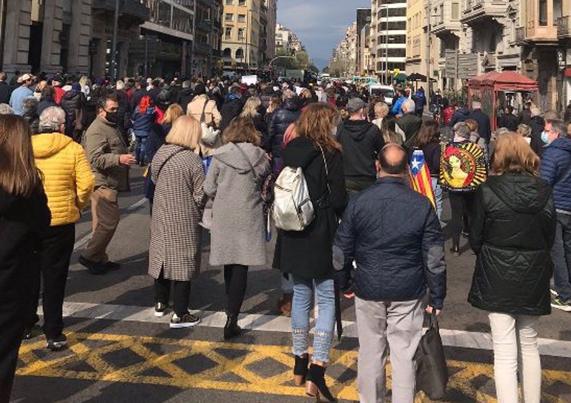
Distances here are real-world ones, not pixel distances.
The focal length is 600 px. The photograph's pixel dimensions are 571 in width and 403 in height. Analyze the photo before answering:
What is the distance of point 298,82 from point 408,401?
111ft

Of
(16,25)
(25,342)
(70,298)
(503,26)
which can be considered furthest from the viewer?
(503,26)

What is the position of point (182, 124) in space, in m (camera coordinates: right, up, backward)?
(-0.97, 0.73, -5.62)

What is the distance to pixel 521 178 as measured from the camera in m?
3.85

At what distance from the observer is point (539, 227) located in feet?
12.5

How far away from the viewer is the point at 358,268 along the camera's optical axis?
3.87m

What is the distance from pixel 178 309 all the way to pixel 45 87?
7.60 metres

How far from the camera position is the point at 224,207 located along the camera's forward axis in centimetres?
526

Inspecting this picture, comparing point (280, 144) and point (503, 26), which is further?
point (503, 26)

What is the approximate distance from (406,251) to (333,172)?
1.13 meters

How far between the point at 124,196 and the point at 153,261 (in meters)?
6.71

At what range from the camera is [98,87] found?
16.3 metres

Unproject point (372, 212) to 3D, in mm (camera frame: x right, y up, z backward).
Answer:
(541, -70, -3723)

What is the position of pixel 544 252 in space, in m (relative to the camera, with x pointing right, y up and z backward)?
(1.65, -0.32, -3.84)

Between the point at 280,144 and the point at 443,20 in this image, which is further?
the point at 443,20

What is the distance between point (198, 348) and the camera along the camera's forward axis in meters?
5.12

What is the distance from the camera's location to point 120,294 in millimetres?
6498

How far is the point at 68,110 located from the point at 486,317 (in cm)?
937

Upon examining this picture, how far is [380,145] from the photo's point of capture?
21.8 feet

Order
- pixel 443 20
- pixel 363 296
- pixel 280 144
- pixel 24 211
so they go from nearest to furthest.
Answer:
pixel 24 211 < pixel 363 296 < pixel 280 144 < pixel 443 20

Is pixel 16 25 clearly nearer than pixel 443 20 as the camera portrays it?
Yes

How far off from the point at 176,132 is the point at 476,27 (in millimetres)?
50754

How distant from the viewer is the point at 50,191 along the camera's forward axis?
16.2 ft
